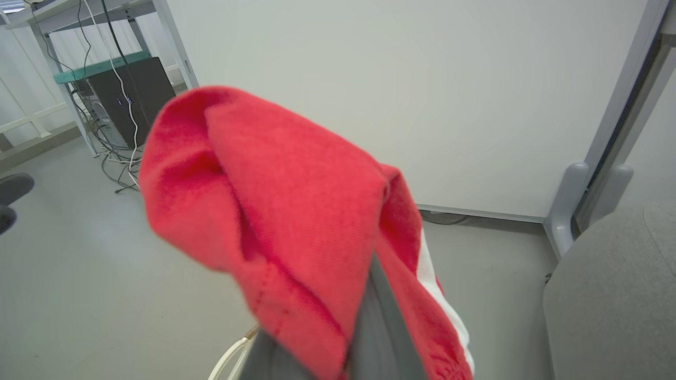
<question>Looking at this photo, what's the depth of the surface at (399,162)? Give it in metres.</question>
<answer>0.67 metres</answer>
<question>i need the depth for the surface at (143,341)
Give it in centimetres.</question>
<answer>60 centimetres</answer>
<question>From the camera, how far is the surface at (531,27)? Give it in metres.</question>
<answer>0.42 metres</answer>
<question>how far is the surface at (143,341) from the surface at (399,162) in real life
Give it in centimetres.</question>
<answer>76 centimetres</answer>
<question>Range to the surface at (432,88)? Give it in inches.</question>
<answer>21 inches</answer>
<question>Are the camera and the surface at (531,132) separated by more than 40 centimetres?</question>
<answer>yes</answer>
